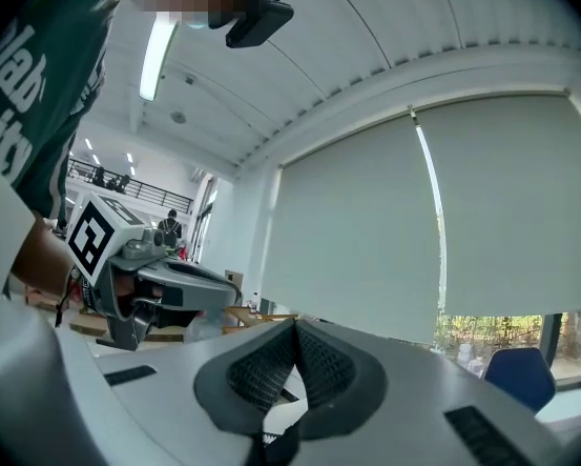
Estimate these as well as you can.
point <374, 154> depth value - 1.42 m
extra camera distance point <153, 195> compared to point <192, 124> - 3.02 m
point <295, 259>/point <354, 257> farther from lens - Point <295, 259>
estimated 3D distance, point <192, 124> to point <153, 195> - 4.87 m
